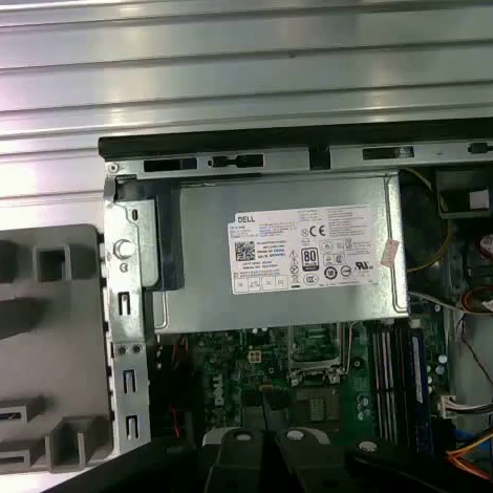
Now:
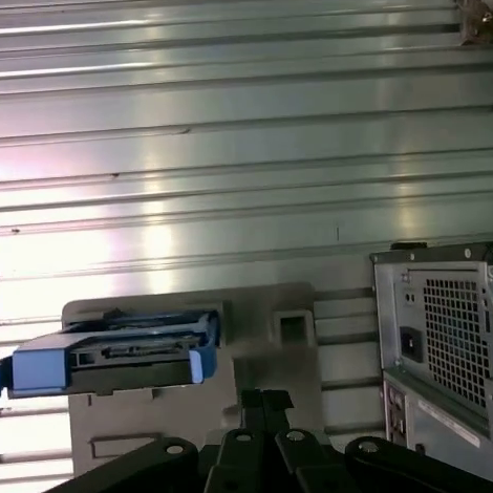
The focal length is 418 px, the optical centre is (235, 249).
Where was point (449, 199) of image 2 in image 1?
hidden
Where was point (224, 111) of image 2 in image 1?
[18, 58]
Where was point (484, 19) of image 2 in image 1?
out of view
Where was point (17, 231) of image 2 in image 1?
out of view
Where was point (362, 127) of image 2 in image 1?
[153, 73]
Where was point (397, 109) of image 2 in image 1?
[189, 55]
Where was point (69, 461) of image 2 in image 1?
out of view
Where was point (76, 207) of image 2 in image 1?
out of view
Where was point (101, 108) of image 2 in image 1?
out of view
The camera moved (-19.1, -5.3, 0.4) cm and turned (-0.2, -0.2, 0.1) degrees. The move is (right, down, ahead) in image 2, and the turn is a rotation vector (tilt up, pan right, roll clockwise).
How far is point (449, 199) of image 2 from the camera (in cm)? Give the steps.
In image 1: hidden, so can't triangulate
Depth ~ 37.9 cm
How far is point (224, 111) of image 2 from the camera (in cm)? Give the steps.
In image 1: (18, 58)
Lens distortion: small
Without the rotation = (18, 58) rotated by (0.2, 0.2, -0.1) degrees = (19, 57)
Parallax in x = 19 - 224 = -205 px
Pixels from centre = 19 - 235 = -216 px
Depth = (focal length * move right - pixels from centre * move ahead) / parallax = (418 * (-19.1) - (-216) * 0.4) / (-205) = (-7983.8 - (-86.4)) / (-205) = -7897.4 / (-205) = 38.5 cm
